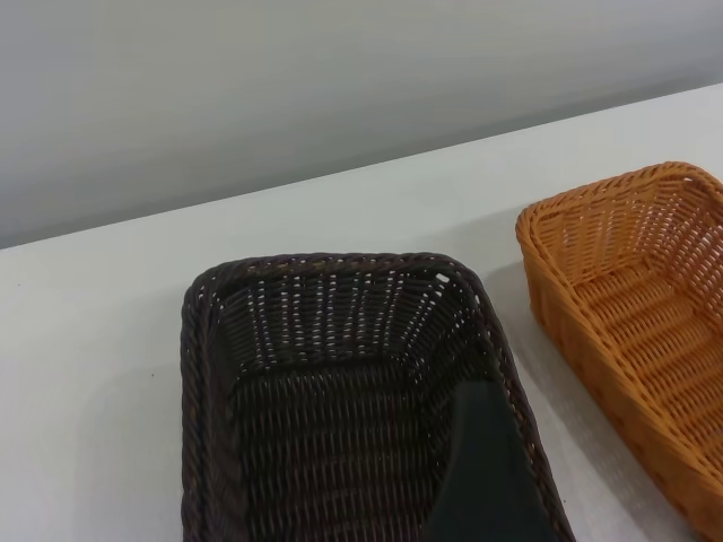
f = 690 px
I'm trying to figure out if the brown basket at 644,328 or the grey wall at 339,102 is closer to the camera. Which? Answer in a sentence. Of the brown basket at 644,328 and the grey wall at 339,102, the one in front from the camera's view is the brown basket.
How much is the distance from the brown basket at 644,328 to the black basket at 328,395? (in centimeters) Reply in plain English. Straight-line distance, the brown basket at 644,328 to the black basket at 328,395: 27.9 cm.
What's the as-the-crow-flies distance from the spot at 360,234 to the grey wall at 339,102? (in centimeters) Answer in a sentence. The estimated distance from the grey wall at 339,102 to the spot at 360,234 is 15.6 cm.
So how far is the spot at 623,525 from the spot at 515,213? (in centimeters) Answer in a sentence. A string stretched from the spot at 623,525 to the spot at 515,213 would measure 30.4 cm.
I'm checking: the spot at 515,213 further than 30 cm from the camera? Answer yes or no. Yes.
